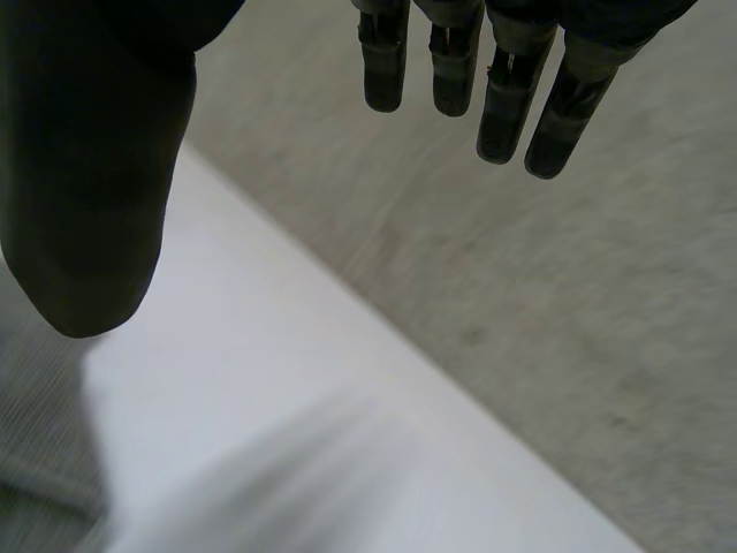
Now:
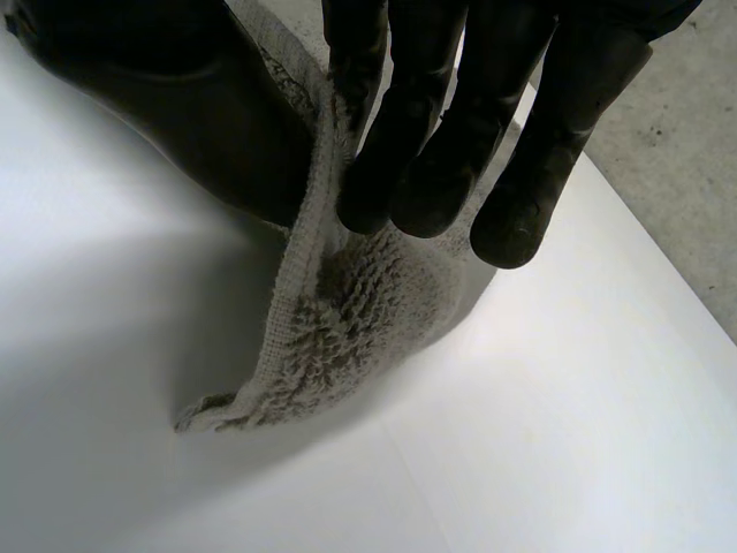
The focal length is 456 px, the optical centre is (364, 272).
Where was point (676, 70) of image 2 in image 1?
[472, 281]
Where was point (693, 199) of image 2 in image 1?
[521, 385]
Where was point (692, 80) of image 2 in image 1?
[486, 288]
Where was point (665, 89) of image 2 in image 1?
[468, 296]
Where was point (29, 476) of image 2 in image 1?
out of view
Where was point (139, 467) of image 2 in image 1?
out of view
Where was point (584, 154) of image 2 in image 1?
[423, 358]
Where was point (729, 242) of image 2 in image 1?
[560, 418]
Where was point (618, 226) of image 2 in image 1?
[468, 434]
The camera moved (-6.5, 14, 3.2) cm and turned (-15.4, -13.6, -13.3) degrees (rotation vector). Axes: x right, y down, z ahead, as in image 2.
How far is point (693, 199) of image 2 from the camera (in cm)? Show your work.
In image 1: (521, 385)
Lens distortion: small
Corrected for the turn = (521, 385) rotated by (15.4, 13.6, 13.3) degrees = (625, 314)
Parallax in y = 314 - 199 = 115 px
Pixels from centre = 314 - 272 = 42 px
Depth = (focal length × move down - pixels from centre × move ahead) / parallax = (456 × 14 - 42 × 3.2) / 115 = (6384 - 134.4) / 115 = 6249.6 / 115 = 54.3 cm
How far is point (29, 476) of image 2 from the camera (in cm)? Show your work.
In image 1: out of view, so can't triangulate
Estimated depth ≈ 10.3 cm
